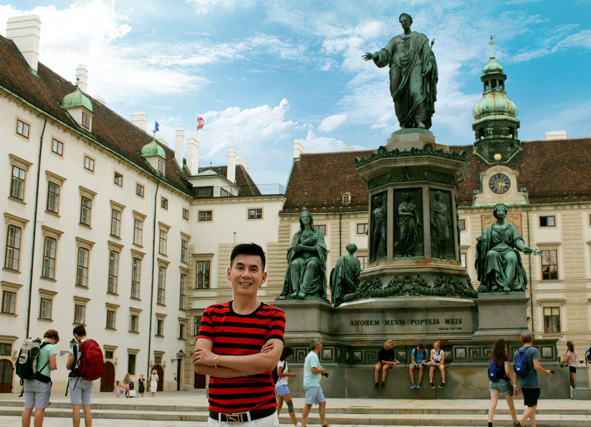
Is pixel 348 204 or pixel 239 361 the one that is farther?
pixel 348 204

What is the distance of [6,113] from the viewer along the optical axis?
37688mm

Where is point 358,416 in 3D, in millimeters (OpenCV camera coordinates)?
(1082, 3508, 12516)

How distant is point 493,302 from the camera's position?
16406 mm

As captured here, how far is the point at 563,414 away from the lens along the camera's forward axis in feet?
40.3

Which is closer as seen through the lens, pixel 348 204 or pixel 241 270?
pixel 241 270

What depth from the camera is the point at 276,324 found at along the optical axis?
14.9 ft

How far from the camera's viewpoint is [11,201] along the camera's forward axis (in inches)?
1481

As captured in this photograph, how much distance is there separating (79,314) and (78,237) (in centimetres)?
455

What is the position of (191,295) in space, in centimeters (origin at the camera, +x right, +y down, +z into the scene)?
(-831, 654, 5784)

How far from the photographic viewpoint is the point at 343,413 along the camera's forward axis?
1321 cm

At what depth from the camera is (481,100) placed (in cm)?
6462

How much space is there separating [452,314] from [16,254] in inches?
1086

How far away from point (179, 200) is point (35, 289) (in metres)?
19.9

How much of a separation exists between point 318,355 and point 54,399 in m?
12.5

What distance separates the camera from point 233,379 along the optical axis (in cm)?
445

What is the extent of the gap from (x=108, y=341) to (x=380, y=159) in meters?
31.5

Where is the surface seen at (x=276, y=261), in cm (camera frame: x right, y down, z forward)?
(-146, 378, 5709)

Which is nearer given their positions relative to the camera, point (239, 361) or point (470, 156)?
point (239, 361)

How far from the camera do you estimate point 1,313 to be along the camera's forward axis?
119ft

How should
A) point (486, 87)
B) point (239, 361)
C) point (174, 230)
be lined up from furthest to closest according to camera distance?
point (486, 87)
point (174, 230)
point (239, 361)

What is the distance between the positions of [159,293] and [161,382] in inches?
251

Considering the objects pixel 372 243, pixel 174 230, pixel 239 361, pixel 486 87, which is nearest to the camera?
pixel 239 361
